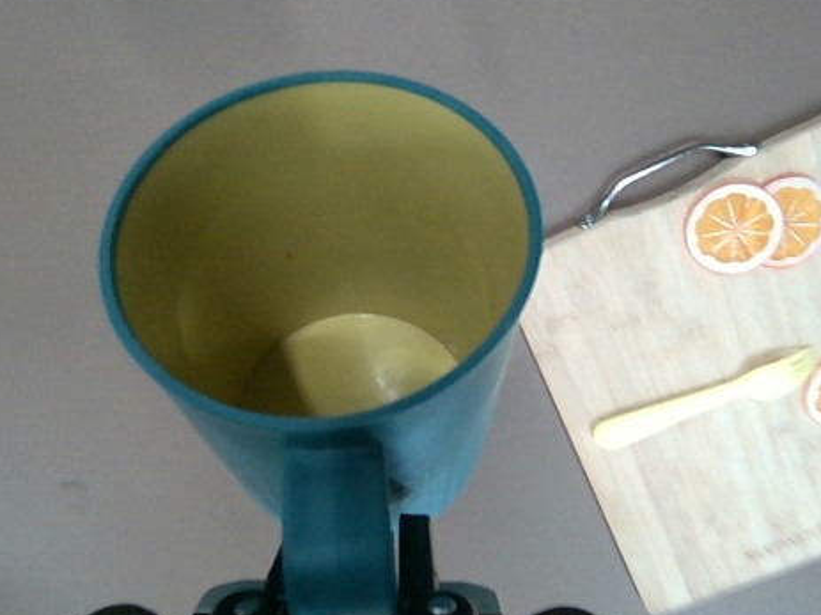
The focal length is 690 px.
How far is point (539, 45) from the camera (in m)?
0.404
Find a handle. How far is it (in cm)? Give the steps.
Position in the image: (628, 428)
Edge pixels: (594, 439), (735, 392)
Apparent span = √((735 - 594)² + (439 - 392)²) = 149 px
Real span ≈ 10.2 cm
Depth = focal length · real span / apparent span = 690 · 10.2 / 149 = 47.2 cm
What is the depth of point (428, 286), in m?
0.190
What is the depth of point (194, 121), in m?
0.135
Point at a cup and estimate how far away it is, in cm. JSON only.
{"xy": [323, 243], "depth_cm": 18.1}
